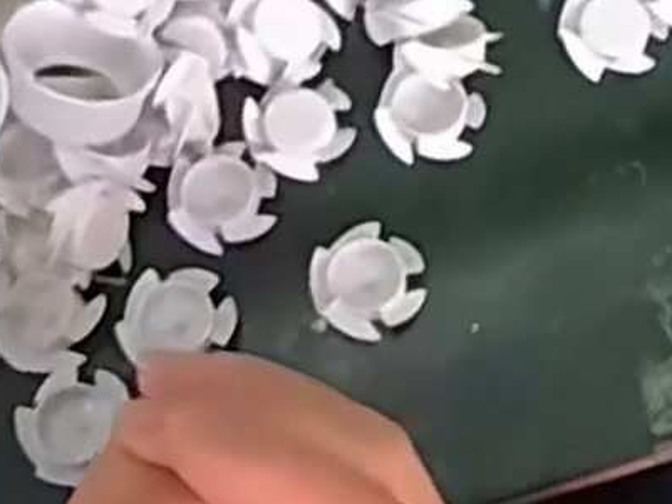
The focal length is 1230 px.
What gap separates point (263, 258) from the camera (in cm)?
46.5

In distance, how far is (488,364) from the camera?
443 millimetres

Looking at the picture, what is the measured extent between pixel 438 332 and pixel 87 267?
13.0cm

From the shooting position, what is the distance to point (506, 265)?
1.500 feet

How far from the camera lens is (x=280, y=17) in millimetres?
463

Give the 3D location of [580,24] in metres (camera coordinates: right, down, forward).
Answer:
(0.096, -0.089, 0.472)

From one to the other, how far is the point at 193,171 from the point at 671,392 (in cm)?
19.7

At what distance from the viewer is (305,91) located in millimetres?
475

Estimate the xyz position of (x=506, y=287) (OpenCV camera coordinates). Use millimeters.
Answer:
(64, 13, 454)

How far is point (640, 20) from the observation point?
1.540ft

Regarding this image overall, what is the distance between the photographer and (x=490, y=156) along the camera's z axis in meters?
0.47

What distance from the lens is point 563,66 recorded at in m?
0.48

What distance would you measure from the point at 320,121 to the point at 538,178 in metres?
0.09

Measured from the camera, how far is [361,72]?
0.48m

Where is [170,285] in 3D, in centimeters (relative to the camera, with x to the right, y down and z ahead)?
(-5.9, 1.2, 45.4)

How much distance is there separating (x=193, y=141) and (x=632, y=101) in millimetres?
170
